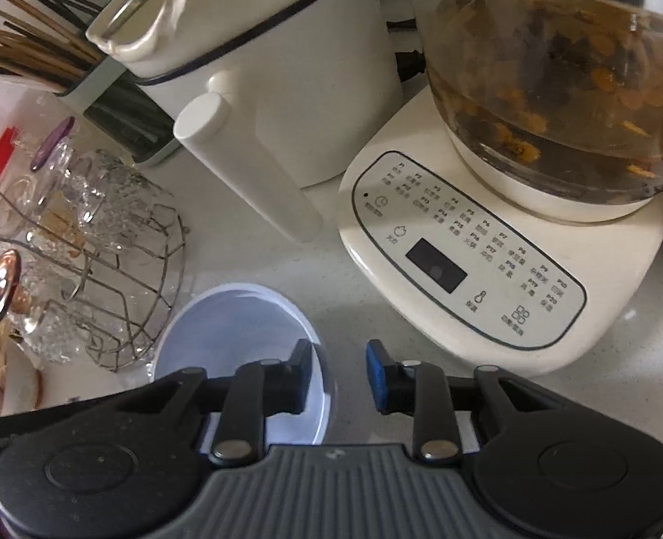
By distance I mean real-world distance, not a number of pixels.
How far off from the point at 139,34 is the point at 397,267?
0.578ft

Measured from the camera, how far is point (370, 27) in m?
0.172

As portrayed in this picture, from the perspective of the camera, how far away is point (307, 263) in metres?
0.235

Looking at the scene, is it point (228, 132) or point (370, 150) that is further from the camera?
point (370, 150)

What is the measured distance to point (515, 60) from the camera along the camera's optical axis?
0.095 meters

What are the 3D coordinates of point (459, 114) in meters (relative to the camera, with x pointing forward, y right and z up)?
(0.142, 0.058, 0.070)

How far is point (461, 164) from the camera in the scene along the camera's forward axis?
0.180 meters

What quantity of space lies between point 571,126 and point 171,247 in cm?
29.6

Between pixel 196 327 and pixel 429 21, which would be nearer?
pixel 429 21

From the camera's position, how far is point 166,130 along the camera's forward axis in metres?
0.325

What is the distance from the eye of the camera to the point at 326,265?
0.754 ft

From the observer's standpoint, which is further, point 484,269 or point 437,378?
point 484,269

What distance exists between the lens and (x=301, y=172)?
0.233 metres

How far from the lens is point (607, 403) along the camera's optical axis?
13.9 centimetres

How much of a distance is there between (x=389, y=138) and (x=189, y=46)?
0.422 ft

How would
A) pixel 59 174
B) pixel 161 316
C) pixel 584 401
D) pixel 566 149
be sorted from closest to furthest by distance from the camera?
pixel 566 149 < pixel 584 401 < pixel 59 174 < pixel 161 316

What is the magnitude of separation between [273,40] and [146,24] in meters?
0.064

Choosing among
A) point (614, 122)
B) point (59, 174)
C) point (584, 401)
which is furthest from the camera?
point (59, 174)

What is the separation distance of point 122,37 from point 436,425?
0.207m

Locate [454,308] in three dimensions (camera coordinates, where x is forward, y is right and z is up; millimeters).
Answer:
(157, 58, -19)

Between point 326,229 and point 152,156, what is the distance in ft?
0.769

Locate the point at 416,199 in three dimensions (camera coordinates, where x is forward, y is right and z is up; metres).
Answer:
(0.183, 0.046, 0.038)

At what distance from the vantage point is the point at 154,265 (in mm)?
286
